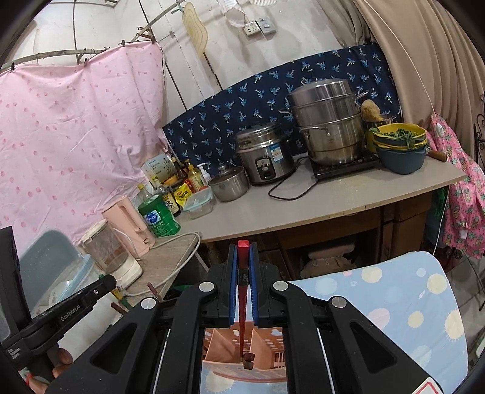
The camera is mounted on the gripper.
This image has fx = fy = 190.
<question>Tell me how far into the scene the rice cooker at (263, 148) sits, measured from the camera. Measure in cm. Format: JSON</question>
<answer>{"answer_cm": 77.3}</answer>
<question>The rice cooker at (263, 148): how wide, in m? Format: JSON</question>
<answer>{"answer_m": 0.226}</answer>
